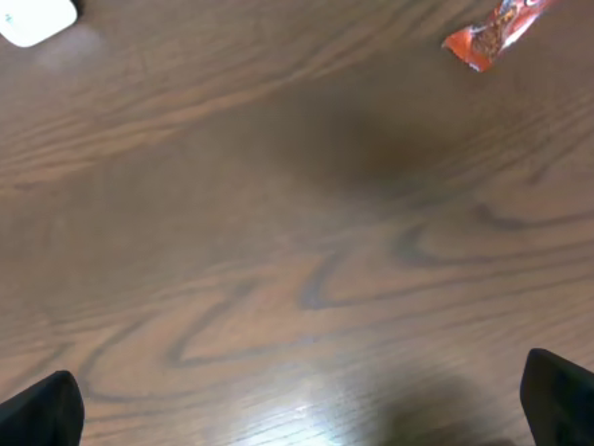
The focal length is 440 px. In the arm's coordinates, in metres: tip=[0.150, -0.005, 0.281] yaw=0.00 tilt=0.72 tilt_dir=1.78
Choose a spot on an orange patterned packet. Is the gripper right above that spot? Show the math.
Orange patterned packet: at (479, 42)
Spot straight below the gripper: (352, 371)
Gap right in the image ≈ 0.127 m
Gap up in the image ≈ 0.289 m
Image right, in the arm's axes = (cos(yaw), sin(yaw)) = (cos(0.00), sin(0.00)) = (1.000, 0.000)
Image up, in the arm's axes = (-sin(yaw), cos(yaw)) = (0.000, 1.000)
Move = gap right × image right + gap up × image up = 0.127 × (1.000, 0.000) + 0.289 × (0.000, 1.000) = (0.127, 0.289) m
Goal = tip + move = (0.150, -0.005) + (0.127, 0.289) = (0.277, 0.284) m
Length of the move = √(0.127² + 0.289²) = 0.316 m
Lined up (within 0.02 m)? 0.316 ≥ 0.02, so no
